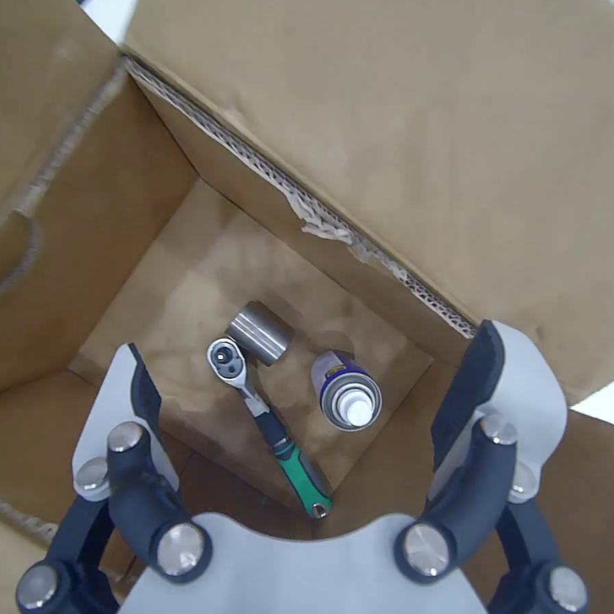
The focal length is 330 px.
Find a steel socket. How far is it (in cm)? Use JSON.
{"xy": [260, 334], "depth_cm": 28.2}
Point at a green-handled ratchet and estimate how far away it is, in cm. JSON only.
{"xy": [263, 414], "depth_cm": 30.5}
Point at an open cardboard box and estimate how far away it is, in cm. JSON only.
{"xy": [437, 155], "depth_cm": 14.2}
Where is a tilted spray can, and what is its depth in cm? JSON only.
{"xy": [349, 392], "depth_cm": 22.1}
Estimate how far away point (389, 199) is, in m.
0.15
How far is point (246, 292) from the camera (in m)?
0.31
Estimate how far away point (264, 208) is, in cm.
22.8
